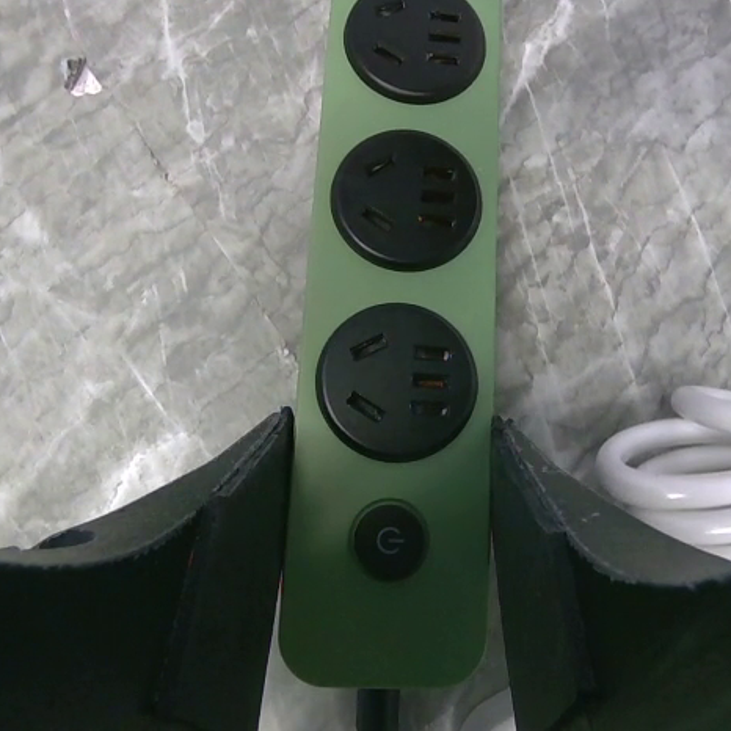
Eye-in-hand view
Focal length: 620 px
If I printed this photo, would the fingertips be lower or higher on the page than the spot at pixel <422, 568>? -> Higher.
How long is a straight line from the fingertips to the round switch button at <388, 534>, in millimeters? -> 27 mm.
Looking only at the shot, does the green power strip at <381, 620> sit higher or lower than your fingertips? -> Lower.
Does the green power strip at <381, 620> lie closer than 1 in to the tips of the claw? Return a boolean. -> False
